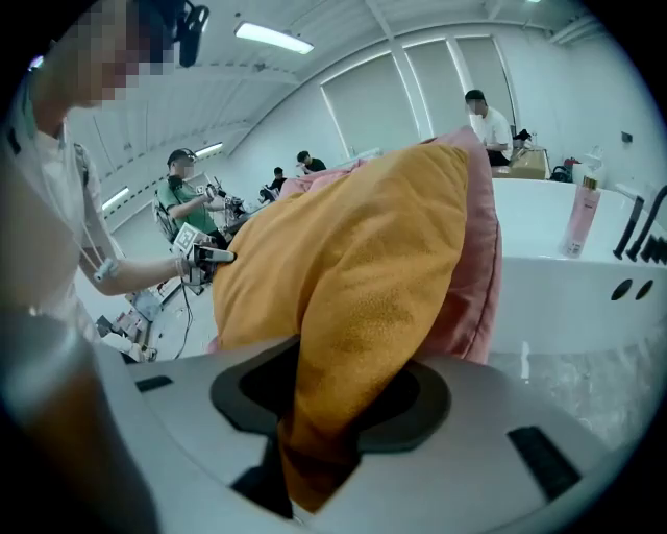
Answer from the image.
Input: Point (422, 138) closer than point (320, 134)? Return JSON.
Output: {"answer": true}
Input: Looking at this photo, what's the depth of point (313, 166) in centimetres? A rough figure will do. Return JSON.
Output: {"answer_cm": 291}
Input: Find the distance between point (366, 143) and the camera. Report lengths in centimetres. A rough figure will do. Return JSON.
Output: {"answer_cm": 288}
